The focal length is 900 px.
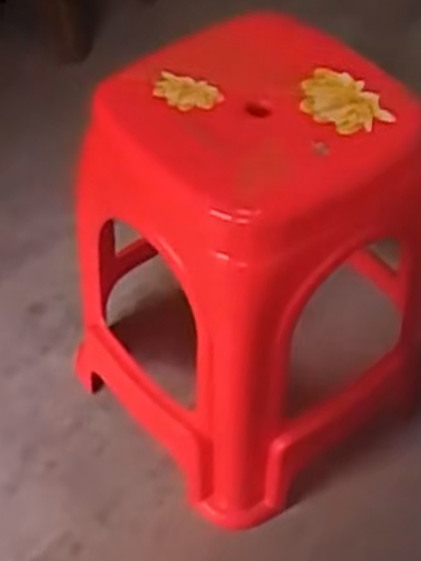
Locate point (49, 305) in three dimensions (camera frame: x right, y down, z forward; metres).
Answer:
(-0.237, 0.039, 1.345)

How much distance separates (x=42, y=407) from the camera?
1.249 metres

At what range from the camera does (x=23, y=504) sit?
3.695 ft

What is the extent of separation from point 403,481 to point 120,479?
36.6 centimetres

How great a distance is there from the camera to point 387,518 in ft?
3.494

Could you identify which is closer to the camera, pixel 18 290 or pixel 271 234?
pixel 271 234

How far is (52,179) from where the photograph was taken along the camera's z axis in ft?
5.313

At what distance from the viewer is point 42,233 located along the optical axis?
4.691 feet

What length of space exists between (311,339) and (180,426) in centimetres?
24.5

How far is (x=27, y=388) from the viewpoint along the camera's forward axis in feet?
4.190

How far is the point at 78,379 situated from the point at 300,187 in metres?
0.521

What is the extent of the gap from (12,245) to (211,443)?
0.550 meters

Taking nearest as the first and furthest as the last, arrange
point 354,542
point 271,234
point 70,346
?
point 271,234, point 354,542, point 70,346

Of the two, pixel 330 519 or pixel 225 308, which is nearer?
pixel 225 308

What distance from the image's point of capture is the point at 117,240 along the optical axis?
122.5cm

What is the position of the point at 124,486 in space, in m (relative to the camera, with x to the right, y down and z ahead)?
(-0.113, 0.269, 1.161)

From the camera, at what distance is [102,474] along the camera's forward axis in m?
1.182

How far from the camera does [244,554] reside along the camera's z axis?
3.561 feet

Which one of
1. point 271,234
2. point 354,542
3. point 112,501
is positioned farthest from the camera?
point 112,501

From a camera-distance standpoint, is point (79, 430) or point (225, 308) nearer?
point (225, 308)

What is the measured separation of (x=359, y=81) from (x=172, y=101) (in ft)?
0.629

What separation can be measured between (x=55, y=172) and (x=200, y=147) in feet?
2.481

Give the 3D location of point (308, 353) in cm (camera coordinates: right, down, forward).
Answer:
(13.6, 10.1, 124.3)
